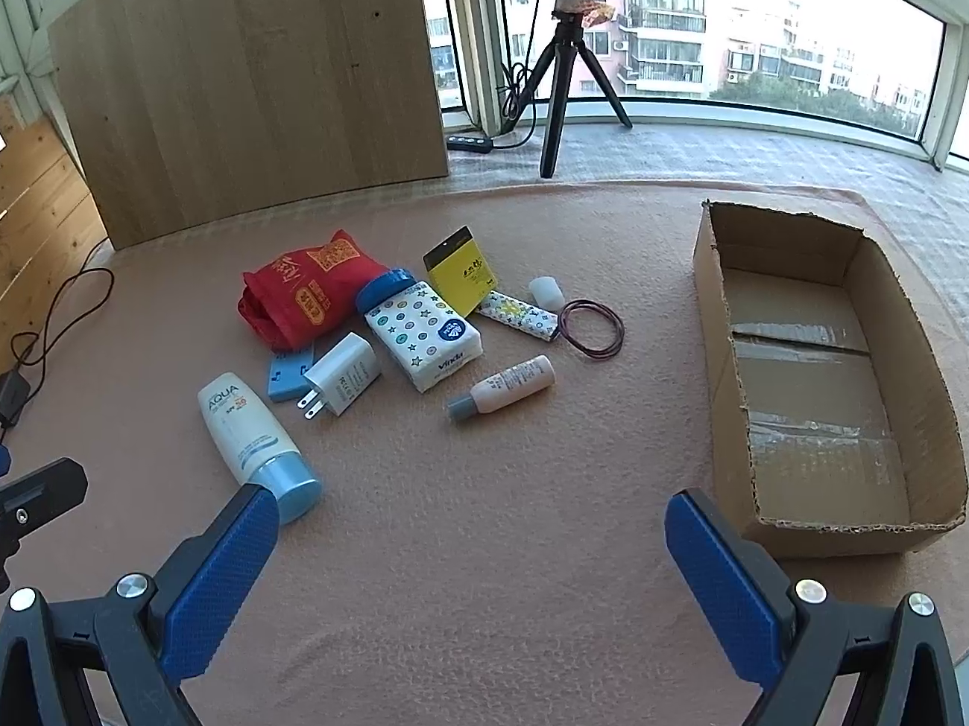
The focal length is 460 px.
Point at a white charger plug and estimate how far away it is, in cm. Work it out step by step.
Pixel: (337, 379)
Endpoints: (305, 410), (370, 346)
Span in the image = sqrt((370 - 305)^2 + (410 - 346)^2) = 91 px
Real span ≈ 6.3 cm
Depth = focal length * real span / span in the image = 460 * 6.3 / 91 = 31.8 cm
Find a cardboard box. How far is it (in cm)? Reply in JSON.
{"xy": [838, 453], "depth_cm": 22.9}
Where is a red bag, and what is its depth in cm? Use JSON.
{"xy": [303, 295], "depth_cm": 34.2}
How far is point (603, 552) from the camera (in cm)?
23.0
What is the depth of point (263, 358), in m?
0.361
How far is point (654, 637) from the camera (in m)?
0.195
